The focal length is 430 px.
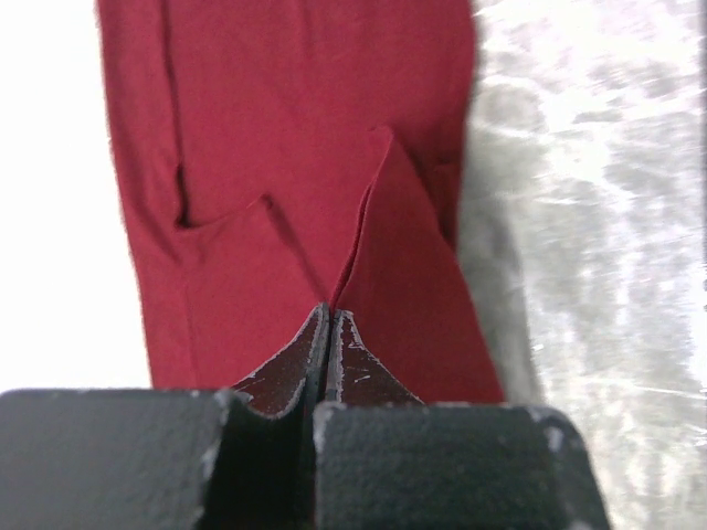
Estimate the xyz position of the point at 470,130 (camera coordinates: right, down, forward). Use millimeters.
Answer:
(74, -85, 269)

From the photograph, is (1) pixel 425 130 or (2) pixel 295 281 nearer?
(1) pixel 425 130

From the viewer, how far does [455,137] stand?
27.1 cm

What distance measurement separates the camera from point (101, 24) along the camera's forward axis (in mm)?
442

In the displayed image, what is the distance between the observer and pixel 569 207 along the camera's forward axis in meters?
0.24

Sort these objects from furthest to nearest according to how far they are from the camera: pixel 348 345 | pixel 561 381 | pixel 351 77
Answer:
pixel 351 77 → pixel 561 381 → pixel 348 345

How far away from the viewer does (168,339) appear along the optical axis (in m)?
0.42

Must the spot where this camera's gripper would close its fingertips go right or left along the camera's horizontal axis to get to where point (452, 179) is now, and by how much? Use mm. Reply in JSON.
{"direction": "right", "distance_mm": 69}

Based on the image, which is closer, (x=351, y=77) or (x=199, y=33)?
(x=351, y=77)

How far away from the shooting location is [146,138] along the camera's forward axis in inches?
16.55

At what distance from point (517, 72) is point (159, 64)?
32.4 centimetres

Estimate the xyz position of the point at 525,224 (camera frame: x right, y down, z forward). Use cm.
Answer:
(10.3, -2.6, 25.6)

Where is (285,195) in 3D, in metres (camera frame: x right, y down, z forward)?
(-0.052, -0.056, 0.340)

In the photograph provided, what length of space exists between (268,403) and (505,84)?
0.822 ft

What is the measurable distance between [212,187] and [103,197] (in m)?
0.18

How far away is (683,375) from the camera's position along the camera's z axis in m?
0.22

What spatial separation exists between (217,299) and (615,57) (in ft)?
1.10

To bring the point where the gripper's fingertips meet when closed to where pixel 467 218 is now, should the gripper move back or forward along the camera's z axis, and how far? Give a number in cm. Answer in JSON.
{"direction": "forward", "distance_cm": 12.4}

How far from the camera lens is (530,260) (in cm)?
25.6

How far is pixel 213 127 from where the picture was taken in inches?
14.83

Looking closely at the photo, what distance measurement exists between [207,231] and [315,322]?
0.924 feet

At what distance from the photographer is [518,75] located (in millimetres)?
252

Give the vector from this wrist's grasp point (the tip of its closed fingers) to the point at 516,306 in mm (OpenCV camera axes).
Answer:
(106, 6, 113)

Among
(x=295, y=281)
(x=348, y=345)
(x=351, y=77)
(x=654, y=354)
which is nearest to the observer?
(x=348, y=345)

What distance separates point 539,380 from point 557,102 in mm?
162

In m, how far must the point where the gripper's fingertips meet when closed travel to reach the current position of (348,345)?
0.04

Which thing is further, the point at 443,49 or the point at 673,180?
the point at 443,49
